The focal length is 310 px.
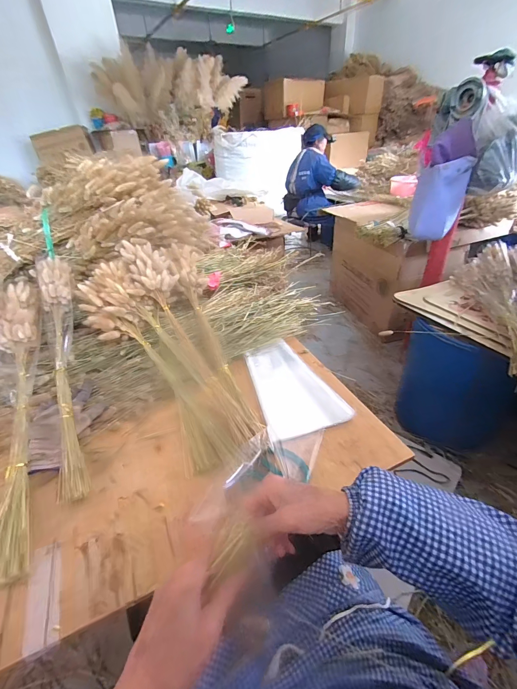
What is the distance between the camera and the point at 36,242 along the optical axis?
0.849 meters

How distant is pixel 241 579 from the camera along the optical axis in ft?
0.931

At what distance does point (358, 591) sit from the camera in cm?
43.0

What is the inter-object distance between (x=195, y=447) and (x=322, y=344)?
1.388 metres

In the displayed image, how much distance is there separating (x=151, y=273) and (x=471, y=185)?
1145 millimetres

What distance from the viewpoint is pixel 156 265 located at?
0.750m

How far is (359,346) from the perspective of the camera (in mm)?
1704

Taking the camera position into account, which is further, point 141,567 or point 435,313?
point 435,313

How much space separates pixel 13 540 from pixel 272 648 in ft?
1.227

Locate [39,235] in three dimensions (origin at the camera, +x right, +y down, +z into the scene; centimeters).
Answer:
(-60.7, -30.1, 85.0)

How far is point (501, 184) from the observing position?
3.319 ft

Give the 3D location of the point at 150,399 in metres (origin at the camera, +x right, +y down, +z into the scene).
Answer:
(-0.222, 0.114, 0.633)

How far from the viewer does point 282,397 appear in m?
0.619

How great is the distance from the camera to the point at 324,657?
393 mm

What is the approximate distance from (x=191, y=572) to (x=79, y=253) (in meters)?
0.889

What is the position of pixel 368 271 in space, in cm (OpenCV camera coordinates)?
(63.9, -42.3, 177.5)

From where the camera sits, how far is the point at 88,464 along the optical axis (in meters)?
0.528

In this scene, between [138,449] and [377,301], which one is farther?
[377,301]

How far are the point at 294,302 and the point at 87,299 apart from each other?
53.3 cm

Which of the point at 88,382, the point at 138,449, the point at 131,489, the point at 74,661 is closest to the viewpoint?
the point at 131,489

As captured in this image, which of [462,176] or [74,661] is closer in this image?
[74,661]

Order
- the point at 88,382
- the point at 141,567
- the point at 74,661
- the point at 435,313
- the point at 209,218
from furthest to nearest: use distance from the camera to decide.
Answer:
the point at 209,218
the point at 435,313
the point at 74,661
the point at 88,382
the point at 141,567

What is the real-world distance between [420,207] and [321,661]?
1.291m
